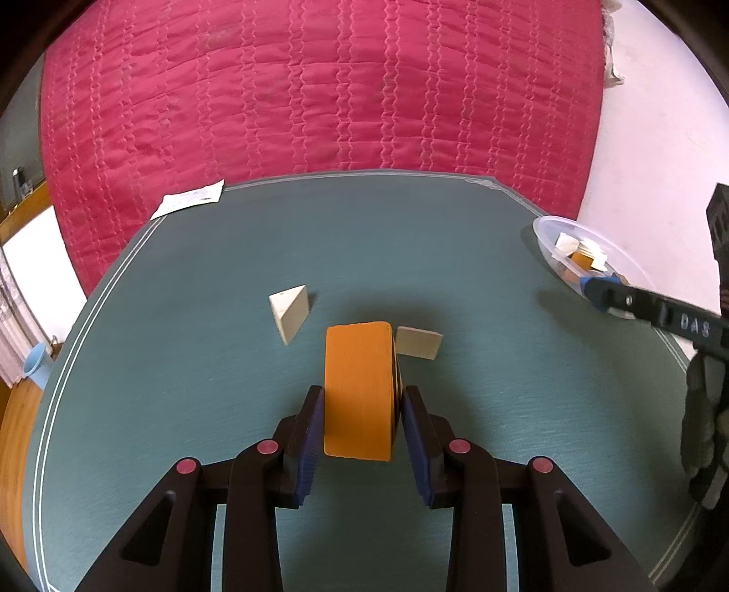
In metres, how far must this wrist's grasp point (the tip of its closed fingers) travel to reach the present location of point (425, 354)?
0.075

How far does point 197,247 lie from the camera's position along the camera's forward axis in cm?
30.7

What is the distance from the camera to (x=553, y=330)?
220 mm

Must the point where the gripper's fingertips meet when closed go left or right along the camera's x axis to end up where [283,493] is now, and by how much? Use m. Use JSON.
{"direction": "left", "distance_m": 0.023}

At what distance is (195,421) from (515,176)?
0.871m

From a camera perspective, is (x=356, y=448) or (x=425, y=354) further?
(x=425, y=354)

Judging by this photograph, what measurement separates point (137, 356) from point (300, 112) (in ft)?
1.774

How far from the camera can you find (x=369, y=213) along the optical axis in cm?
37.0

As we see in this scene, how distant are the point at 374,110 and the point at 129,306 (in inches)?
22.85

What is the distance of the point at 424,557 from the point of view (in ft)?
0.333

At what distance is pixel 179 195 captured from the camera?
1.462ft

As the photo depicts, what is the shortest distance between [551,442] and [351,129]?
24.88 inches

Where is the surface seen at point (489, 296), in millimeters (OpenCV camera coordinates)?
(118, -23, 251)

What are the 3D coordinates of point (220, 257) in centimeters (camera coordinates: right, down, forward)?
(-16.9, -7.3, 28.7)

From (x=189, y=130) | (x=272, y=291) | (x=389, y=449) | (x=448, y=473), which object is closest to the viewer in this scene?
(x=448, y=473)

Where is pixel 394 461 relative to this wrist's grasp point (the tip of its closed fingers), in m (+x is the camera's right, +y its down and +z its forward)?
(0.016, 0.044, 0.012)

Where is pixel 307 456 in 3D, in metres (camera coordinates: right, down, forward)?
(-0.019, 0.044, 0.081)

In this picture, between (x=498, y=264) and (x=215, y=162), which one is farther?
(x=215, y=162)

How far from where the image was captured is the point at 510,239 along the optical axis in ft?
1.132

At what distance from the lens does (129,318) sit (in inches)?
8.30

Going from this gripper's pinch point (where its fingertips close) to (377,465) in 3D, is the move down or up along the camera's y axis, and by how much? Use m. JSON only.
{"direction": "down", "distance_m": 0.045}

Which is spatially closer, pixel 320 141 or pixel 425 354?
pixel 425 354

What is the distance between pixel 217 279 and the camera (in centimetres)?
25.6

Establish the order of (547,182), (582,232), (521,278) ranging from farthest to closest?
(547,182), (582,232), (521,278)

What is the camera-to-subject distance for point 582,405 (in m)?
0.162

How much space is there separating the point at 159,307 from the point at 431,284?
0.271 m

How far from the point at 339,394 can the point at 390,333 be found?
0.109ft
